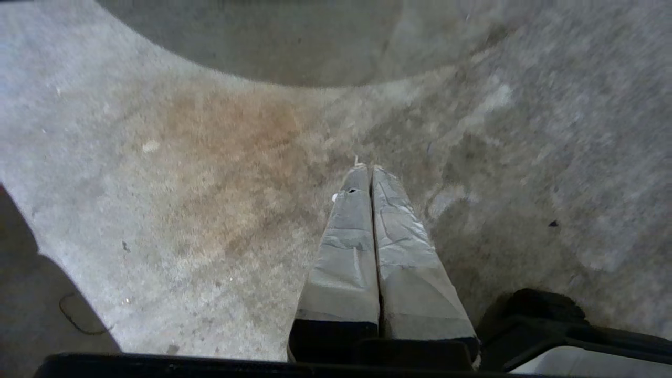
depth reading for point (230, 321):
55.6 centimetres
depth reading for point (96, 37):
54.6 centimetres
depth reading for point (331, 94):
55.3 centimetres
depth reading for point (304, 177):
55.4 centimetres
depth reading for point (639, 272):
56.7 centimetres
